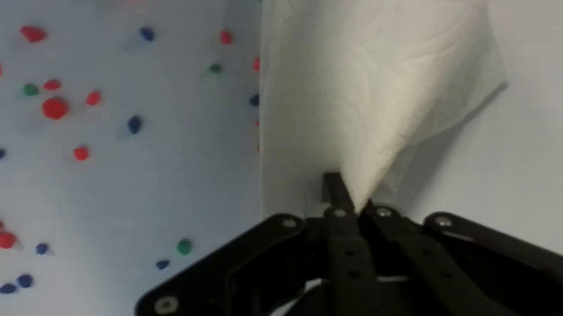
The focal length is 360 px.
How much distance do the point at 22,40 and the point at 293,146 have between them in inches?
4.61

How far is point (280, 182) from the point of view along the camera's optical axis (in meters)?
0.167

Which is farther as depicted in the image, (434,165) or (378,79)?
(434,165)

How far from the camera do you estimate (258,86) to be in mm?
155

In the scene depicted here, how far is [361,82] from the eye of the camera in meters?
0.152

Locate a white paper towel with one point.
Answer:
(365, 72)

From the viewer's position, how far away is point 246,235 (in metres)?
0.115

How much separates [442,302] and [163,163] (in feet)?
0.418

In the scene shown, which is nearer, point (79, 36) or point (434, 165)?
point (79, 36)

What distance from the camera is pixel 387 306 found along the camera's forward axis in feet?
0.276

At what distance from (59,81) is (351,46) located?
0.121 meters

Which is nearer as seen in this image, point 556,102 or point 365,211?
point 365,211

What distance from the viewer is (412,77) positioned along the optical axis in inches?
5.68

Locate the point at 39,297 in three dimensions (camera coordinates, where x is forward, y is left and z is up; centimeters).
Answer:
(18.9, 12.6, -7.3)

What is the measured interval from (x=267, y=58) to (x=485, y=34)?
0.090 meters

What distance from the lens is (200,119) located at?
6.27 inches

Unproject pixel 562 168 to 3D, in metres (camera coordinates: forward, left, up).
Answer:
(0.181, -0.138, -0.005)

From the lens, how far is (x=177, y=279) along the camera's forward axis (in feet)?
0.310
